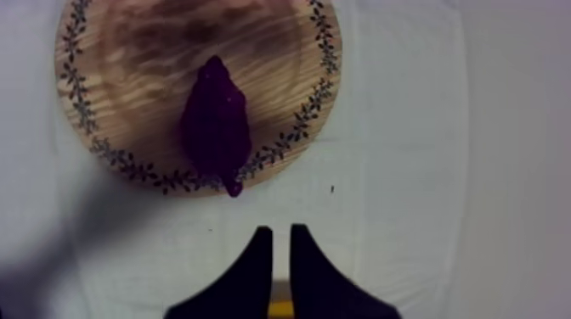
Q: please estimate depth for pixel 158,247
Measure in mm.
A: The camera is 318mm from pixel 158,247.
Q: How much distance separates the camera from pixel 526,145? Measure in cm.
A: The depth is 38.6cm.
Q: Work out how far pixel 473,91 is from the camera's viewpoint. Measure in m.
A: Somewhere near 0.443m.
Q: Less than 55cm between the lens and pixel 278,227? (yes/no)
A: Yes
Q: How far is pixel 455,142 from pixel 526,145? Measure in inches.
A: Just about 4.3in.
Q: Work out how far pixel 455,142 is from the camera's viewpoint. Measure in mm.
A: Depth: 448mm.
